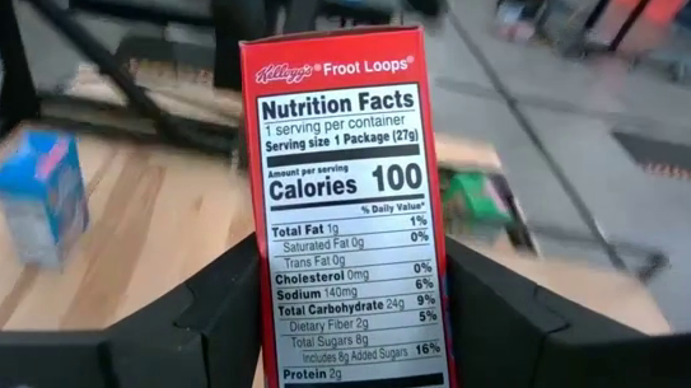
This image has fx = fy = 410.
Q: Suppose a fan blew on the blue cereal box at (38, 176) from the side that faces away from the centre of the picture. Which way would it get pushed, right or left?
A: Right
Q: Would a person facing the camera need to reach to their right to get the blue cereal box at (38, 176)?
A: Yes
